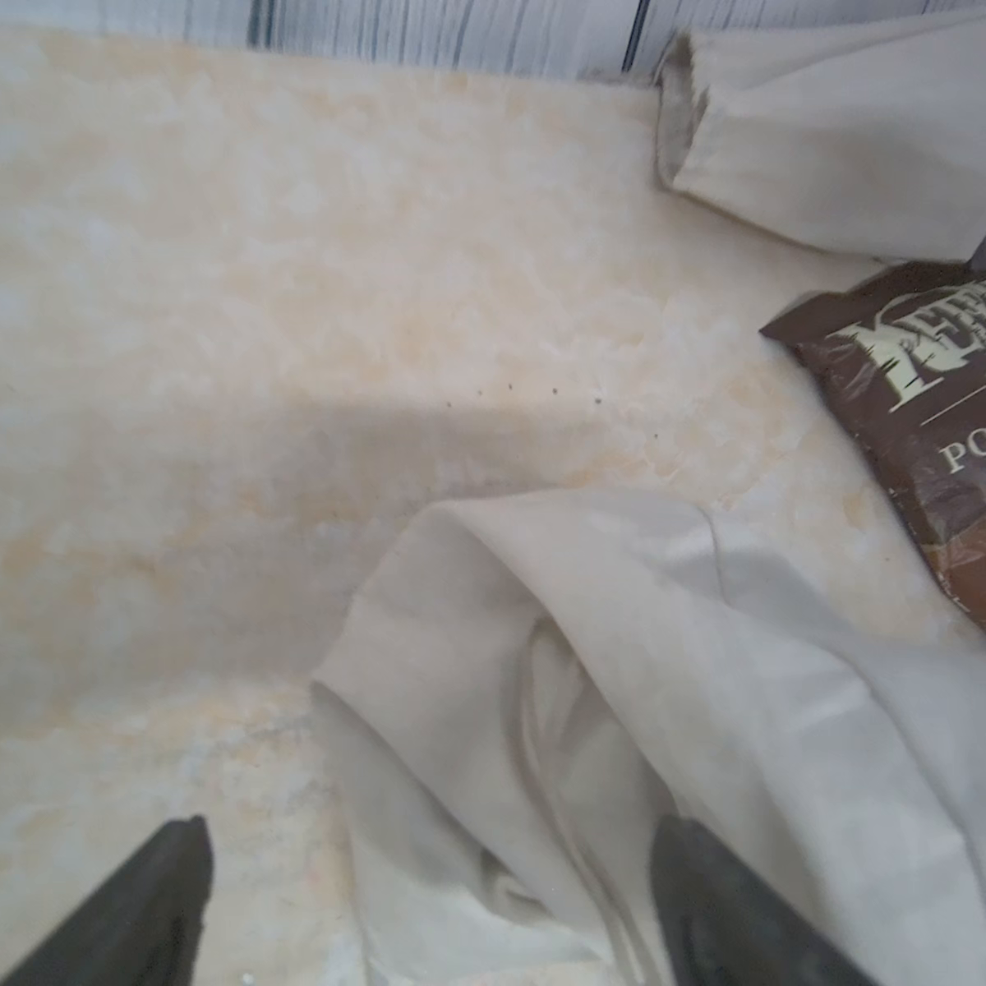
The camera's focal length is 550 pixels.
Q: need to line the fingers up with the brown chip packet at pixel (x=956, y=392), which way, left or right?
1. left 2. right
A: 2
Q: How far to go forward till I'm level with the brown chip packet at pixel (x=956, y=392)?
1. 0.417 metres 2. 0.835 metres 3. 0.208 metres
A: 3
